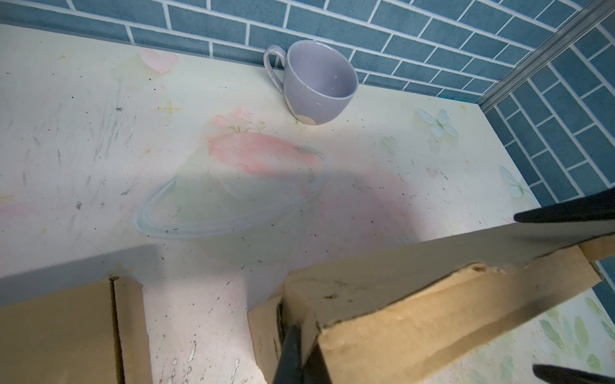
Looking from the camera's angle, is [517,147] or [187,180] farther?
[517,147]

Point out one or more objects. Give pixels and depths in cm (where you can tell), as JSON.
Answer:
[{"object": "box", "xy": [415, 319]}, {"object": "flat cardboard sheet", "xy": [60, 332], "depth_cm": 15.6}, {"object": "lavender mug", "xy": [319, 86]}]

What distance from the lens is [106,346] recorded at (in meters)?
0.161

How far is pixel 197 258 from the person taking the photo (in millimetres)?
250

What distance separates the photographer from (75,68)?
11.72 inches

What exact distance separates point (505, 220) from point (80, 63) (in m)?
0.791

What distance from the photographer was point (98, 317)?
0.166m

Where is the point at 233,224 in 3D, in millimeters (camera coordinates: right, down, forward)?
(-85, 19, 278)

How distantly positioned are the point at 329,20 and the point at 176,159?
1.177 ft

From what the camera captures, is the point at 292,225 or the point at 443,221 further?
the point at 443,221

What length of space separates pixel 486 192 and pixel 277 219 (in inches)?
18.83

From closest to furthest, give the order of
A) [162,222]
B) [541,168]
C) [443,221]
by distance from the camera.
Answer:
[162,222] → [443,221] → [541,168]

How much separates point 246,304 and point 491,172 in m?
0.612

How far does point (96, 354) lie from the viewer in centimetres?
15.8

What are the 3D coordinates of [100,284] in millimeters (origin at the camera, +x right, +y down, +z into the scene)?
(-160, 56, 174)

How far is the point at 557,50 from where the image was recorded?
1.724ft

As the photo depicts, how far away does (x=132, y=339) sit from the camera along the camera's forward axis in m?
0.169

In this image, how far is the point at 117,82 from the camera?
308mm
